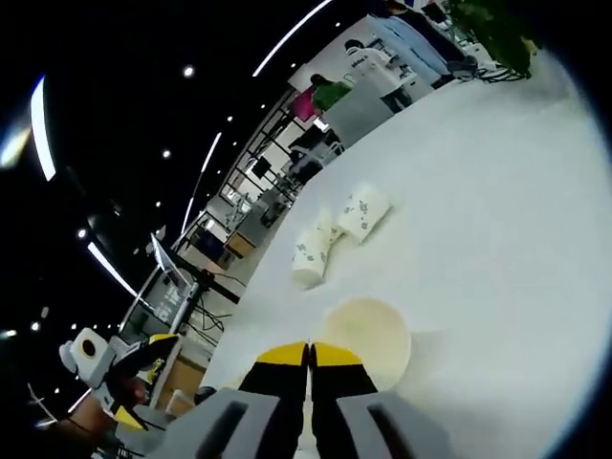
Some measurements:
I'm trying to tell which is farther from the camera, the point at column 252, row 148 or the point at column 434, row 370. The point at column 252, row 148
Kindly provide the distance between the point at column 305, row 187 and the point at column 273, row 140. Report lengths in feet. 16.2 ft
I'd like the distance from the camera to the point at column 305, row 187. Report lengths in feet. 3.6 ft
